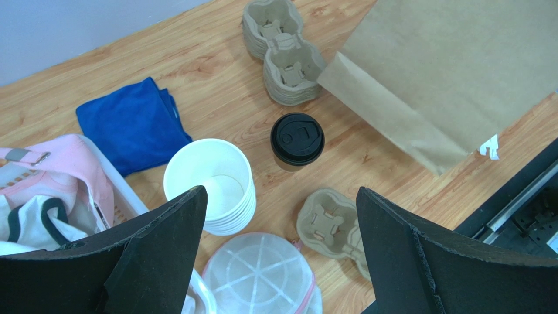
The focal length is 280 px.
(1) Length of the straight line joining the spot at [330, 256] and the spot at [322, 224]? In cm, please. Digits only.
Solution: 6.9
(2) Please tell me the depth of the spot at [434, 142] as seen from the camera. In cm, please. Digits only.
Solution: 45.4
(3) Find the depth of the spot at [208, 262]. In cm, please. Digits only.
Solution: 44.1
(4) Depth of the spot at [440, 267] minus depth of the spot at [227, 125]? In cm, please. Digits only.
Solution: -48.4
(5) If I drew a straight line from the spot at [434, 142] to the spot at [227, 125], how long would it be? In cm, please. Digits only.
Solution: 36.8
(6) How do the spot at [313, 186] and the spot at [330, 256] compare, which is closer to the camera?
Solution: spot at [330, 256]
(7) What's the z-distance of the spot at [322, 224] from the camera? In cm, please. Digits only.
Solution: 50.8
